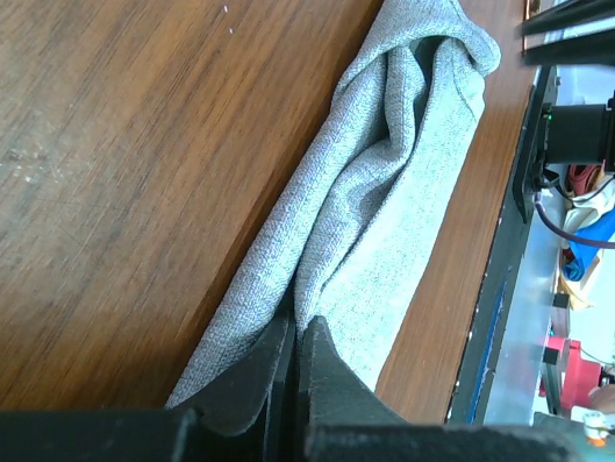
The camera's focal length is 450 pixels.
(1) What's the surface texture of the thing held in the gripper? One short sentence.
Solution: It has a fine, heathered, woven-looking texture.
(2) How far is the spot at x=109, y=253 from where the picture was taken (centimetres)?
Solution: Roughly 10.1 centimeters.
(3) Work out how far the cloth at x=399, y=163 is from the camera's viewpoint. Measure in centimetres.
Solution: Roughly 15.3 centimeters.
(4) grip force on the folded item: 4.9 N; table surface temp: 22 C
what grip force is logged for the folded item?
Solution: 4.9 N
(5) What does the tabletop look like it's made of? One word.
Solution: Wood
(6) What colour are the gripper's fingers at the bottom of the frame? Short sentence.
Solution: The gripper's fingers are black.
